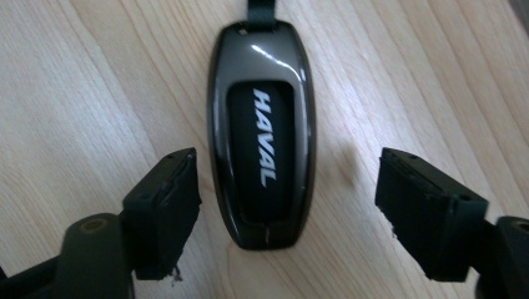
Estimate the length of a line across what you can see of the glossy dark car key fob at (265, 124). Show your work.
Actual size: about 4.0 cm
Edge pixels: (208, 124), (315, 124)
Size in the image = 315 - 208 = 107 px
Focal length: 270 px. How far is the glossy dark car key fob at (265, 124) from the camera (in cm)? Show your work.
Distance from the camera = focal length * actual size / size in the image = 270 * 4.0 / 107 = 10.1 cm
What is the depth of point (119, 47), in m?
0.12
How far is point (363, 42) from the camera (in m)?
0.12
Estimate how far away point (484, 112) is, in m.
0.12
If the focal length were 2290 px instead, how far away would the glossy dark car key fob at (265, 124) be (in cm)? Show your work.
Distance from the camera = focal length * actual size / size in the image = 2290 * 4.0 / 107 = 85.6 cm
